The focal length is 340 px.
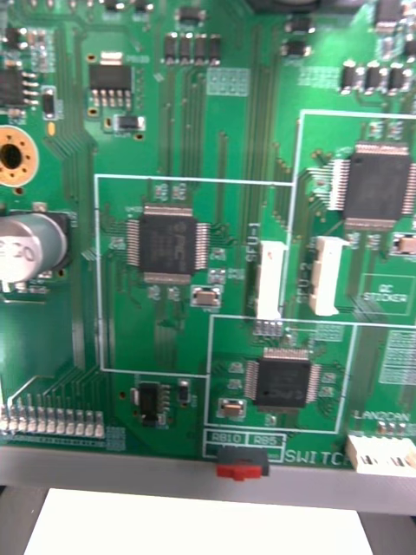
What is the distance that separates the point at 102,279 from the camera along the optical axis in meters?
0.060

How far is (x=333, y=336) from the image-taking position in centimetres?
6.2

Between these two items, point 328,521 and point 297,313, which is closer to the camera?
point 297,313

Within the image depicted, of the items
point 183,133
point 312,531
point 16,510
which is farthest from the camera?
point 312,531

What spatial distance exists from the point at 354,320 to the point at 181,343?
31 millimetres

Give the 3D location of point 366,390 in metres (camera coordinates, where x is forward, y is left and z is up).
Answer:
(0.064, -0.031, -0.021)

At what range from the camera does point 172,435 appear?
0.226ft

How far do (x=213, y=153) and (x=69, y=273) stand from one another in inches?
1.27

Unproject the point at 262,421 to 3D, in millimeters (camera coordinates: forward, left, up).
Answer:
(67, -12, -28)

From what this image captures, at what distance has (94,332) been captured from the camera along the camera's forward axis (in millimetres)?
63

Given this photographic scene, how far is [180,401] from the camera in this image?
0.218 feet

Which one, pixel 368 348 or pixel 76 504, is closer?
pixel 368 348

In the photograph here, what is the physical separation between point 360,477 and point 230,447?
28 mm

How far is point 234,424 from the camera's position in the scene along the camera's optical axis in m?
0.067

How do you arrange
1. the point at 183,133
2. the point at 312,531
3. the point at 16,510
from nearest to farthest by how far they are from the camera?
the point at 183,133
the point at 16,510
the point at 312,531

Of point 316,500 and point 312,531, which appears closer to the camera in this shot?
point 316,500

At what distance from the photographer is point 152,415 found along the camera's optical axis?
0.067 metres

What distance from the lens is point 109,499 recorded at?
0.246 metres

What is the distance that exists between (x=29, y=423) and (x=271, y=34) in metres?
0.083

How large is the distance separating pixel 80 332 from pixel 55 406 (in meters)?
0.018

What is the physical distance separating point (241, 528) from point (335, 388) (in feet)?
0.817

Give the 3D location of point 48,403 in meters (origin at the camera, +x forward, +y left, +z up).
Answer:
(0.068, 0.031, -0.025)

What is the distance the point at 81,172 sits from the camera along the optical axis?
5.6 cm
